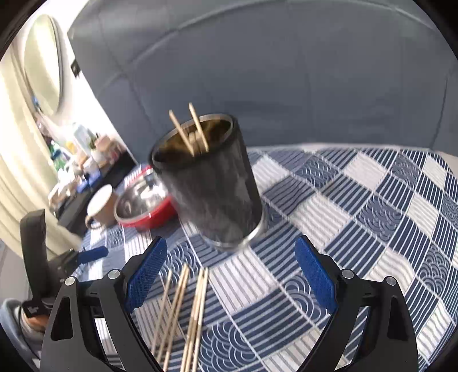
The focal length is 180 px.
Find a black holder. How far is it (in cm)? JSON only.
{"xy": [208, 186], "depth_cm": 16.6}
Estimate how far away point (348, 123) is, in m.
0.275
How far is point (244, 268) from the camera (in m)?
0.224
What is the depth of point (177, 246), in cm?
28.2
